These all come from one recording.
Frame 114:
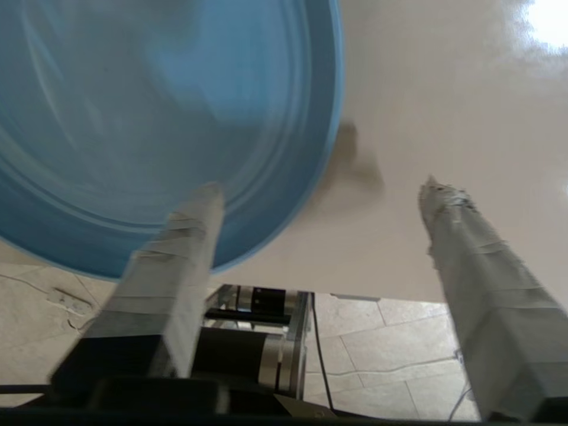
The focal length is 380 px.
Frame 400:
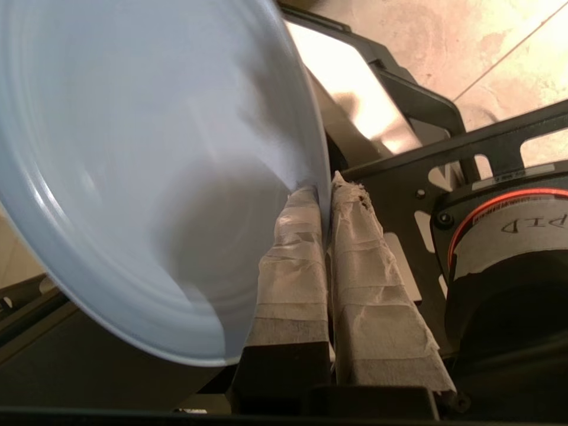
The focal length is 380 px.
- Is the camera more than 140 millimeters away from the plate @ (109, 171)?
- yes
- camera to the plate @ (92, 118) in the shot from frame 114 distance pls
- 202 millimeters
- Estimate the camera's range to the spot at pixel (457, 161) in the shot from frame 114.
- 191 millimeters
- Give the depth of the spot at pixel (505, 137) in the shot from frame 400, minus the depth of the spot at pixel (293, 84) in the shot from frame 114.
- 39 millimeters
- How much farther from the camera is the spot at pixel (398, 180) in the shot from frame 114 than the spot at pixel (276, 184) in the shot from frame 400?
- 27 millimeters
